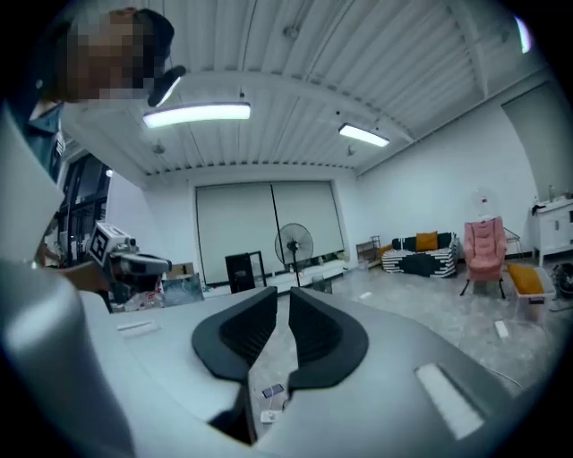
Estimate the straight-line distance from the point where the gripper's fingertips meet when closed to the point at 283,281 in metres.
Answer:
2.972

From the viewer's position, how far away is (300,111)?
163.1 centimetres

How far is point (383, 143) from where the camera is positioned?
196.1 cm

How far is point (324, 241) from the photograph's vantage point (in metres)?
3.461

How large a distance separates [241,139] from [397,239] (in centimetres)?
421.3

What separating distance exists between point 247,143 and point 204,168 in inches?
46.53

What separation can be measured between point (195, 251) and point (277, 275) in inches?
73.64

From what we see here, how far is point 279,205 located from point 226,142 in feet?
5.872

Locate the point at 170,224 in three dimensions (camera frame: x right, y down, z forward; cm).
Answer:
(-241.0, -1.7, 231.6)

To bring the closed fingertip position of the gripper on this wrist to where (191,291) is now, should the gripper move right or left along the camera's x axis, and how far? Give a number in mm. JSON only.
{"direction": "left", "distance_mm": 1564}

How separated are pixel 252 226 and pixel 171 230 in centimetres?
177.0

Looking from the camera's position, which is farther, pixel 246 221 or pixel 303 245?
pixel 246 221

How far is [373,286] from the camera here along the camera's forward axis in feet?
7.184

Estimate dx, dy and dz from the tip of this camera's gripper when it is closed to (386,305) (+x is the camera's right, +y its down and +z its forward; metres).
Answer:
(1.427, 1.096, 1.393)

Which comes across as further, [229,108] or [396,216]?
[396,216]

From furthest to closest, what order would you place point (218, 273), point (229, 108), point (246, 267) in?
point (218, 273) → point (246, 267) → point (229, 108)

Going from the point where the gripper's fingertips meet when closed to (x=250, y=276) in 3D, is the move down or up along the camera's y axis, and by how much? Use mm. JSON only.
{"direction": "down", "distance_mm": 848}

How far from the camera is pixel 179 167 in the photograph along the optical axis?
7.562 feet

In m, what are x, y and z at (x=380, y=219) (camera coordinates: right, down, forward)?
(2.673, -0.152, 3.421)

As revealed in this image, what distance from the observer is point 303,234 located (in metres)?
2.431

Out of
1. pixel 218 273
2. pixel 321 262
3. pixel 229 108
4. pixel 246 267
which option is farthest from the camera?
pixel 321 262

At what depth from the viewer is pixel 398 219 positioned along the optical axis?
9.485 feet

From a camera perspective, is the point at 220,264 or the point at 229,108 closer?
the point at 229,108

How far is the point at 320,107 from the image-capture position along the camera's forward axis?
1.580m

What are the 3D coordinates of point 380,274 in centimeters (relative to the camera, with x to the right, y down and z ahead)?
(218.9, 114.4, 266.7)

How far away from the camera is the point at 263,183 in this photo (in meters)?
3.236

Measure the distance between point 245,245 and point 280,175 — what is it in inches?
71.14
